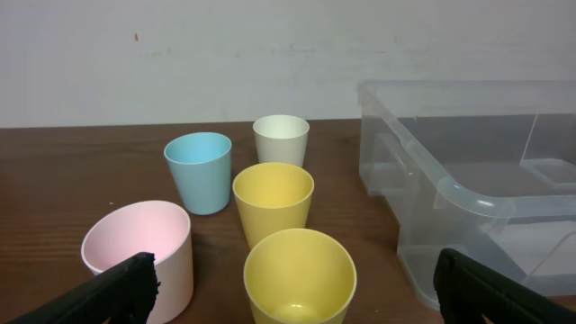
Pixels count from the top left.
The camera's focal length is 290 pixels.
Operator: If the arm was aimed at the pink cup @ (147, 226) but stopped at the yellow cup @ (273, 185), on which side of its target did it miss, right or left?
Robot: right
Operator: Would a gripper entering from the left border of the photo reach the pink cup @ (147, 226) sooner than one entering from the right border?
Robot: yes
